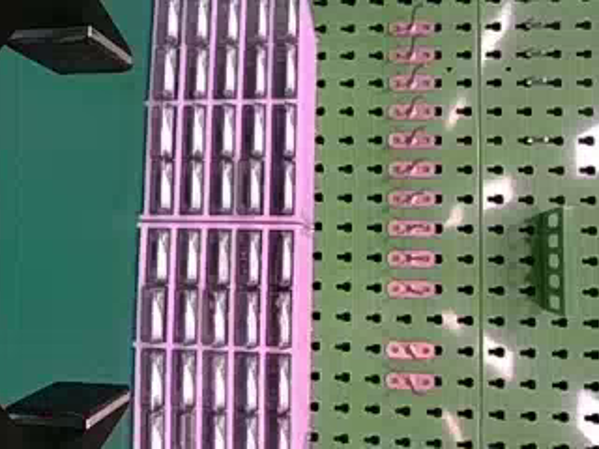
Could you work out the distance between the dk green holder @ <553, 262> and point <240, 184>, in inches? Around 19.2 in, point to point.
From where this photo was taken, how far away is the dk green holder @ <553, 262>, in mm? The dk green holder @ <553, 262> sits about 597 mm away.
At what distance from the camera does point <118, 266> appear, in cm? Approximately 51.8 cm.
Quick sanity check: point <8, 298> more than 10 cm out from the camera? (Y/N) Y
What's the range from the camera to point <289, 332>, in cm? Approximately 51.8 cm.
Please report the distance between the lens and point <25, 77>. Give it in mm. 380 mm from the camera.
